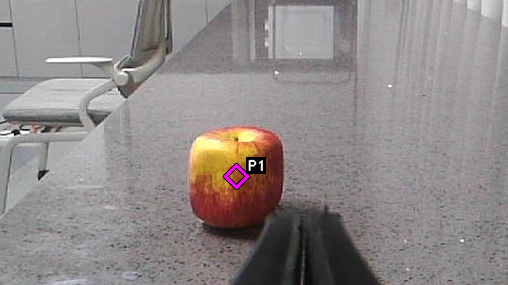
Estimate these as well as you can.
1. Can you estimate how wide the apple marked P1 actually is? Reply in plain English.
For the apple marked P1, the width is 6.7 cm.
